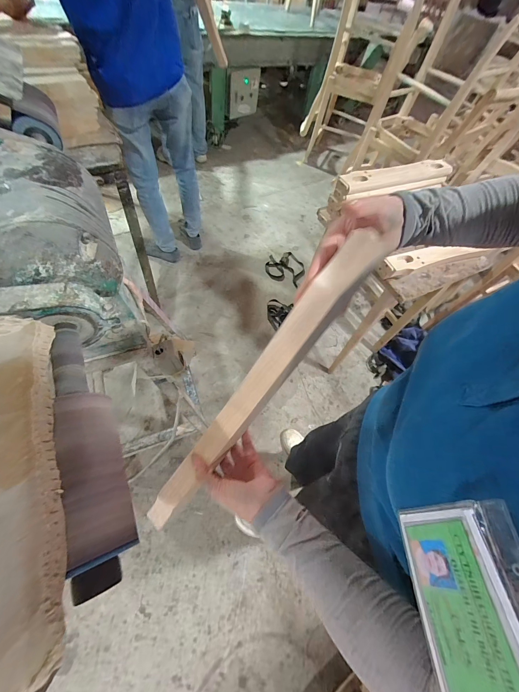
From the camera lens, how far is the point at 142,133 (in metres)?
1.175

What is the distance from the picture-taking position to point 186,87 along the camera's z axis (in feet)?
3.690

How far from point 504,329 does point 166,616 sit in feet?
4.165

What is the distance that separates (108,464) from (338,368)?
4.176 feet

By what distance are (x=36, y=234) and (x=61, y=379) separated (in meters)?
0.185

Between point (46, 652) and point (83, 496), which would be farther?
point (83, 496)

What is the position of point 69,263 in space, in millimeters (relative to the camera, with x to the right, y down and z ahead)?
(-251, -110, 356)

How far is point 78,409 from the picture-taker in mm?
290

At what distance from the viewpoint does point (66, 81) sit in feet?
2.596

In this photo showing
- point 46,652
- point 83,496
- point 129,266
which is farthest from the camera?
point 129,266

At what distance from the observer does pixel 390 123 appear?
2.000 meters

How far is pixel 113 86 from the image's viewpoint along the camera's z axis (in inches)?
40.41

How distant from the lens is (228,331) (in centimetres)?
151.9

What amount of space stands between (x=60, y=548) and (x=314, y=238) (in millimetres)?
2165

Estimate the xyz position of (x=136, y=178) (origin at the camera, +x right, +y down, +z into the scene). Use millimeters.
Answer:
(-604, -819, 1314)

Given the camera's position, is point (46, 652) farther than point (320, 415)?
No

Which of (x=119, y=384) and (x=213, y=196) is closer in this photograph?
(x=119, y=384)

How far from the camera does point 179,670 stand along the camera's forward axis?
0.894 meters

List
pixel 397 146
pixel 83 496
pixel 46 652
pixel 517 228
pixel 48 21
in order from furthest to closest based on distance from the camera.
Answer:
1. pixel 397 146
2. pixel 48 21
3. pixel 517 228
4. pixel 83 496
5. pixel 46 652

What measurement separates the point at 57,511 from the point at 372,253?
0.339m

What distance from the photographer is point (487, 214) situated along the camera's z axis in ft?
1.040

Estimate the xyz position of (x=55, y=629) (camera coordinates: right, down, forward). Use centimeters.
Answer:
(-12.4, 17.2, 17.2)

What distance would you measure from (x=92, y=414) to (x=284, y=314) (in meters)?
1.355
